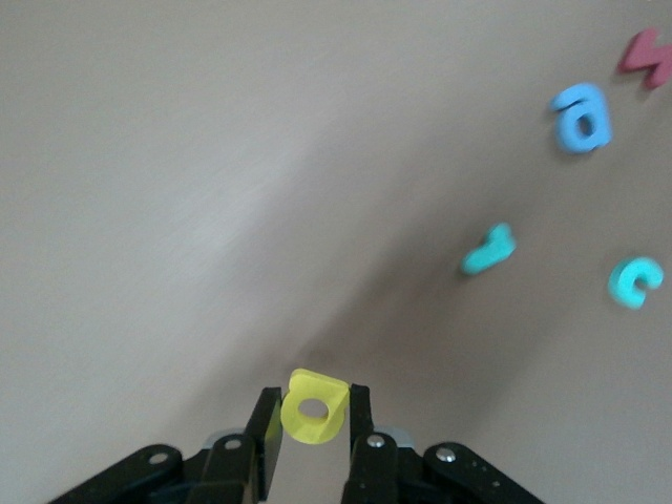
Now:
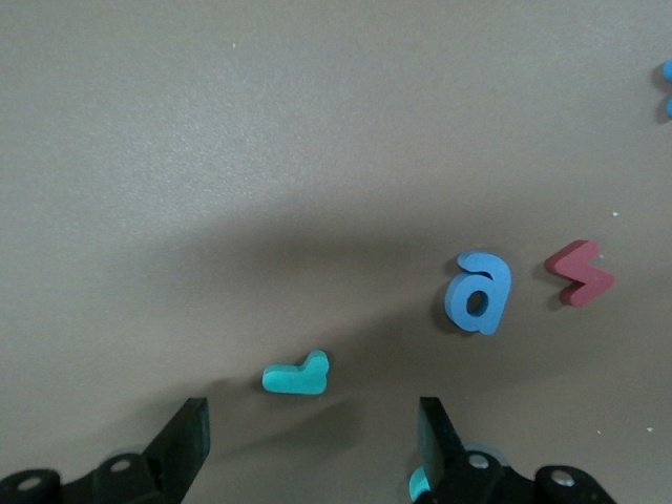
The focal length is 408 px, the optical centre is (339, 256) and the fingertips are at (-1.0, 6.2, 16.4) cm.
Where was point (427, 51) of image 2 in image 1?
out of view
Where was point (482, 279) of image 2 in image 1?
[578, 107]
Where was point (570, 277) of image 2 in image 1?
[645, 65]
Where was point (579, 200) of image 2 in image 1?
[617, 5]
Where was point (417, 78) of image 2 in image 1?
out of view
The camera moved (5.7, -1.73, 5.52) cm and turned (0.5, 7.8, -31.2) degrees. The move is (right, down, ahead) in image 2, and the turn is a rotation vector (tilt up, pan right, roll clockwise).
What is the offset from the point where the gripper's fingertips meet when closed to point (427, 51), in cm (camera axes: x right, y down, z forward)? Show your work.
Same point in image 1: out of view, so can't triangulate
Depth ~ 15.9 cm
Right of the camera = (x - centre x) * depth / focal length = (427 - 339) * 15.9 / 408 = 3.4 cm
Down from the camera = (y - centre y) * depth / focal length = (51 - 256) * 15.9 / 408 = -8.0 cm
From the fingertips = (right, down, depth) - fingertips = (3.4, -8.0, 15.9) - (-1.0, 6.2, 16.4) = (4.4, -14.2, -0.5) cm
Between the fingers? no
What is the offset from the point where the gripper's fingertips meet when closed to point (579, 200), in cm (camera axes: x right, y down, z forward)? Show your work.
Same point in image 1: (617, 5)
Lens distortion: small
Without the rotation = (617, 5) rotated by (-0.5, -7.8, 31.2) degrees = (621, 181)
Parallax in x = 621 - 579 = 42 px
Pixels from centre = 621 - 339 = 282 px
Depth = (focal length * move right - pixels from centre * move ahead) / parallax = (408 * 5.7 - 282 * 5.52) / 42 = (2325.6 - 1556.64) / 42 = 768.96 / 42 = 18.3 cm
Right of the camera ~ 10.9 cm
Down from the camera ~ -2.6 cm
From the fingertips = (right, down, depth) - fingertips = (10.9, -2.6, 18.3) - (-1.0, 6.2, 16.4) = (11.9, -8.8, 1.9) cm
Between the fingers? no
